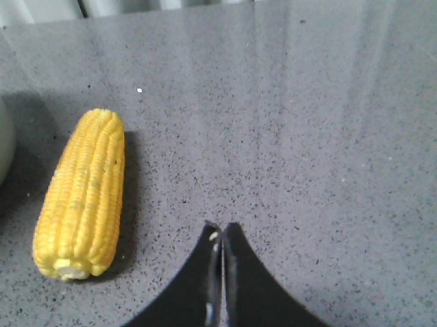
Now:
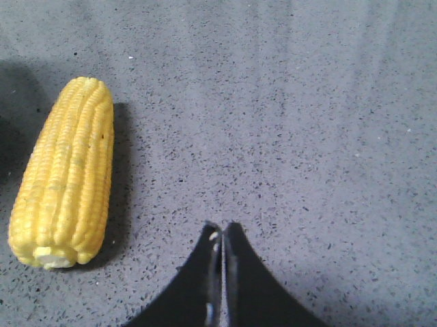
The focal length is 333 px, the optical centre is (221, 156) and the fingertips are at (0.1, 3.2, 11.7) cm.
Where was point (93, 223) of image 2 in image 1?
[107, 239]
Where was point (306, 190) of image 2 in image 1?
[297, 211]
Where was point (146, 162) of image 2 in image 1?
[153, 185]
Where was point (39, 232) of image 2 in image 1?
[61, 246]
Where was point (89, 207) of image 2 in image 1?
[104, 224]
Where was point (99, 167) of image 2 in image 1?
[112, 189]
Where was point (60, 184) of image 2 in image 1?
[79, 204]
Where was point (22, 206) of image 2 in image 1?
[46, 222]
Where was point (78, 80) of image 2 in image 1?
[95, 111]
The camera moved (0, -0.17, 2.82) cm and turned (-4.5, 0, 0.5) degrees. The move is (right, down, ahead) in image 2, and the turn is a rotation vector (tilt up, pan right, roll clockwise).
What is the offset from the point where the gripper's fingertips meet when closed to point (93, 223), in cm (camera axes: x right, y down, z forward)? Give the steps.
Match in image 1: (107, 239)
Lens distortion: small
Corrected for the turn = (107, 239) rotated by (4.5, 0, -0.5) degrees = (109, 213)
Disparity in x = 109 - 93 = 16 px
Pixels from centre = 109 - 221 = -112 px
Depth = (focal length * move right - pixels from centre * move ahead) / disparity = (333 * 0 - (-112) * 2.82) / 16 = (0 - (-315.84)) / 16 = 315.84 / 16 = 19.7 cm
Right of the camera = (x - centre x) * depth / focal length = (93 - 221) * 19.7 / 333 = -7.6 cm
Down from the camera = (y - centre y) * depth / focal length = (223 - 156) * 19.7 / 333 = 4.0 cm
From the fingertips = (right, down, depth) - fingertips = (-7.6, 4.0, 19.7) - (0.1, 3.2, 11.7) = (-7.7, 0.8, 8.0) cm
If I closed now, would that point be between the fingertips? no
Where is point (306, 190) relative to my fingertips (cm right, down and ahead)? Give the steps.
Match in image 1: (297, 211)
Lens distortion: small
Corrected for the turn = (297, 211) rotated by (4.5, 0, -0.5) degrees = (297, 184)
Disparity in x = 297 - 306 = -9 px, too small to triangulate
Depth: about 23.0 cm
Right of the camera = (x - centre x) * depth / focal length = (306 - 221) * 23.0 / 333 = 5.9 cm
Down from the camera = (y - centre y) * depth / focal length = (190 - 156) * 23.0 / 333 = 2.3 cm
From the fingertips = (right, down, depth) - fingertips = (5.9, 2.3, 23.0) - (0.1, 3.2, 11.7) = (5.8, -0.9, 11.3) cm
If I closed now, would that point be between the fingertips? no
